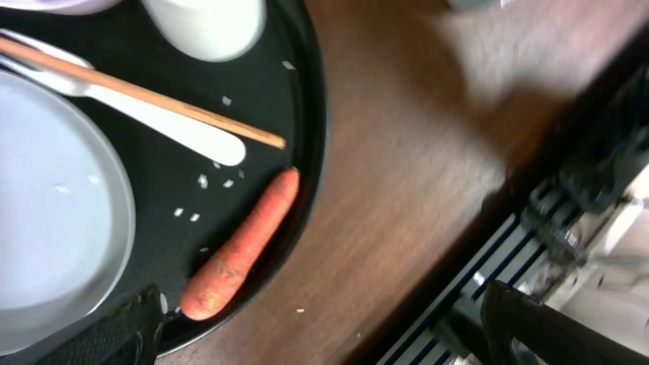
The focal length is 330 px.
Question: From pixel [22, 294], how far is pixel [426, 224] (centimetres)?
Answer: about 31.2 centimeters

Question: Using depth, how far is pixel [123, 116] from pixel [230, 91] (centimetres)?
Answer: about 7.5 centimeters

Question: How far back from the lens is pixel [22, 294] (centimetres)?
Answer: about 23.0 centimeters

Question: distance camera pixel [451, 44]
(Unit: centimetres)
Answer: about 27.1 centimeters

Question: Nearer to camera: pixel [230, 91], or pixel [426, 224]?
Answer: pixel [230, 91]

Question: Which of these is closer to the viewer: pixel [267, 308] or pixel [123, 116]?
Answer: pixel [123, 116]

